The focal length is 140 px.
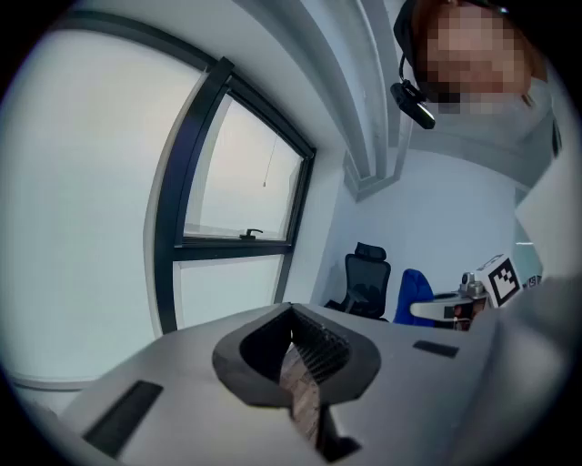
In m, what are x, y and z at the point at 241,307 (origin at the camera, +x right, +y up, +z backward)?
(-0.344, -0.521, -0.897)

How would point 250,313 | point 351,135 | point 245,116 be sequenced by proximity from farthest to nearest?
point 351,135 → point 245,116 → point 250,313

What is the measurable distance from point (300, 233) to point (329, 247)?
0.853 ft

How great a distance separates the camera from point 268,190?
0.898 m

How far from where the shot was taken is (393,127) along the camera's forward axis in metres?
1.156

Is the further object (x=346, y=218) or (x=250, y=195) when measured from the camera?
(x=346, y=218)

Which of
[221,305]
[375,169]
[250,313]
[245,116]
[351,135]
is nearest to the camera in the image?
[250,313]

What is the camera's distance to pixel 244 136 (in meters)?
0.647

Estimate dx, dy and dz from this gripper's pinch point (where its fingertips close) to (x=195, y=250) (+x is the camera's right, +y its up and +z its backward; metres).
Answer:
(-0.419, -0.016, -0.428)

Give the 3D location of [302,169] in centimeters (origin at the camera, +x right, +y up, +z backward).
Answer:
(11.0, 54.6, -108.1)

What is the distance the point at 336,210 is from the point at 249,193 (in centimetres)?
64.3

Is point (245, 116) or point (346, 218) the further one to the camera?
point (346, 218)

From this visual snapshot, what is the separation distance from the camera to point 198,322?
64.5 centimetres

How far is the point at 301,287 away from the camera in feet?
3.491

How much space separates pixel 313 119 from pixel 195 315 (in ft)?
4.564

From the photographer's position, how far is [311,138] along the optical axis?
0.957 m

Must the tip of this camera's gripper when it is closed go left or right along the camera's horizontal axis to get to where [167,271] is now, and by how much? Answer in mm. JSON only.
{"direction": "left", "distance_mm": 472}

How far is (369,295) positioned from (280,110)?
1674mm

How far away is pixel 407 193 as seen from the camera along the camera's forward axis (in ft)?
4.693

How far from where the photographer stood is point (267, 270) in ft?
3.434

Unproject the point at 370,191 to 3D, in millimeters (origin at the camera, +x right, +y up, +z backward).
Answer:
(1129, 604, -1700)

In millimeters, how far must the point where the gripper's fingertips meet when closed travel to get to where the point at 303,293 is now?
1028

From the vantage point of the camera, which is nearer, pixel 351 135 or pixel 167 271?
pixel 167 271

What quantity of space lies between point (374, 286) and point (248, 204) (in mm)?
1340

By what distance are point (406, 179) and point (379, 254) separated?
1.143 metres

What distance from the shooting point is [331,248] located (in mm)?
1080

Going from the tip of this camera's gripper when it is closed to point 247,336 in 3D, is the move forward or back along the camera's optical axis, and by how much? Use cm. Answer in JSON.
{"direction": "back", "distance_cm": 4.8}
